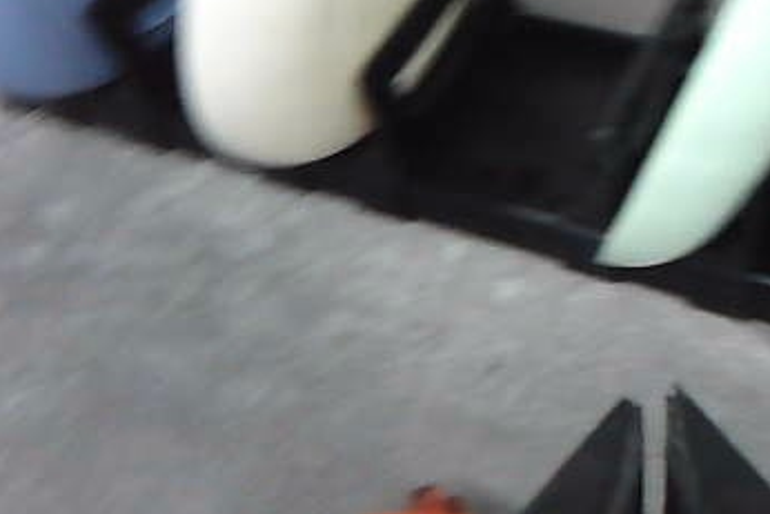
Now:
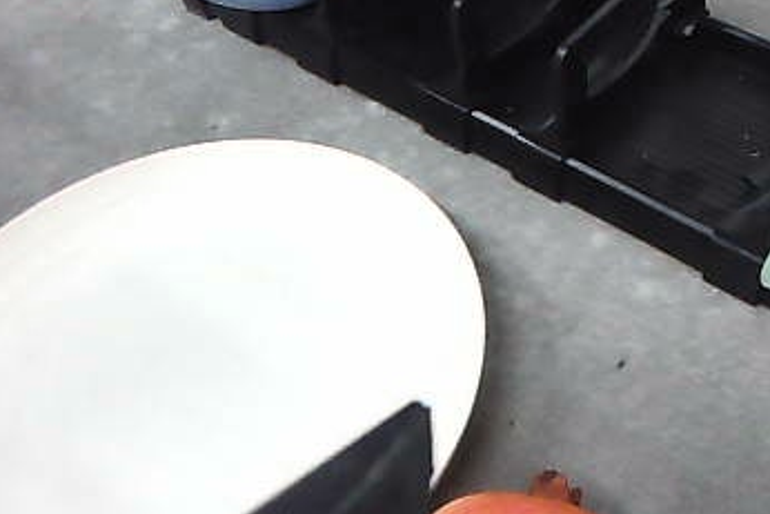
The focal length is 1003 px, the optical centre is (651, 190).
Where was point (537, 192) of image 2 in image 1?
[390, 215]
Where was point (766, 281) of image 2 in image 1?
[601, 257]
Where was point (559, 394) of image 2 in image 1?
[438, 411]
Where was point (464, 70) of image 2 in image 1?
hidden
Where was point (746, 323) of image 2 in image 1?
[611, 301]
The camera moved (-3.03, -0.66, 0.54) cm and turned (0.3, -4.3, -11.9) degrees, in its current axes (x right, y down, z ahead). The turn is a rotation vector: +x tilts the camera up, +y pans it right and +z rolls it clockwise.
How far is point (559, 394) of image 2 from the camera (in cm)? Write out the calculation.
Same point in image 1: (438, 411)
Lens distortion: small
Without the rotation = (438, 411) rotated by (-0.3, 4.3, 11.9) degrees = (474, 373)
Shift in x = 474 - 559 = -85 px
Pixels from centre = 474 - 651 = -177 px
Depth = (focal length · move right - pixels from centre · move ahead) / shift = (1003 · (-3.03) - (-177) · 0.54) / (-85) = (-3039.09 - (-95.58)) / (-85) = -2943.51 / (-85) = 34.6 cm
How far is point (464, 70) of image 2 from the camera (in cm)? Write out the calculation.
Same point in image 1: hidden, so can't triangulate
Depth ≈ 39.4 cm
